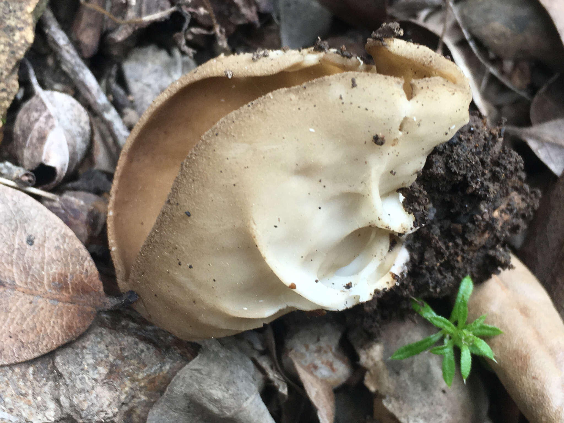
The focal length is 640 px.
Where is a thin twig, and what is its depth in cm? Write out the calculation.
Location: (82, 77)
Edge pixels: (43, 14), (124, 144)
Apparent span = √((124 - 43)² + (144 - 14)²) = 153 px
Physical span ≈ 2.4 cm
Distance = focal length · physical span / apparent span = 640 · 2.4 / 153 = 10.0 cm
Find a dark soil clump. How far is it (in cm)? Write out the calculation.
Location: (458, 219)
Edge pixels: (373, 332), (502, 129)
Apparent span = √((502 - 373)² + (332 - 129)²) = 241 px
Physical span ≈ 3.2 cm
Distance = focal length · physical span / apparent span = 640 · 3.2 / 241 = 8.5 cm
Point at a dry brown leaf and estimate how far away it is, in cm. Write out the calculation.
Location: (51, 135)
Edge pixels: (28, 62), (52, 186)
Apparent span = √((52 - 28)² + (186 - 62)²) = 126 px
Physical span ≈ 1.9 cm
Distance = focal length · physical span / apparent span = 640 · 1.9 / 126 = 9.7 cm
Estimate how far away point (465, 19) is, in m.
0.11
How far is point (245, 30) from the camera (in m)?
0.11
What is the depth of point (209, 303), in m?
0.08
